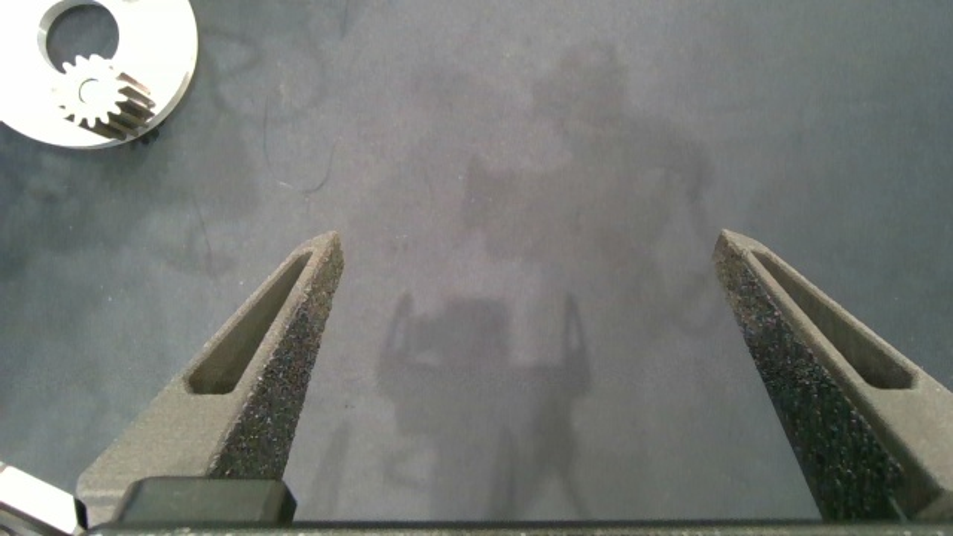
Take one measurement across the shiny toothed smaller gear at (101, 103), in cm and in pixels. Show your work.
Physical size ≈ 3.9 cm
Edge pixels: (90, 131), (117, 69)
Apparent size = √((117 − 90)² + (131 − 69)²) = 68 px
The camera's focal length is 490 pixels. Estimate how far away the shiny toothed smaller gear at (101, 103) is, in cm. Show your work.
Depth = focal length × physical size ÷ apparent size = 490 × 3.9 ÷ 68 = 28.1 cm
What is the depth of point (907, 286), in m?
0.322
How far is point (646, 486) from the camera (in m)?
0.309
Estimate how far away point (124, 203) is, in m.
0.309
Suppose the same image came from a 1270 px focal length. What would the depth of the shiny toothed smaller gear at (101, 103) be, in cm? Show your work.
Depth = focal length × physical size ÷ apparent size = 1270 × 3.9 ÷ 68 = 72.8 cm
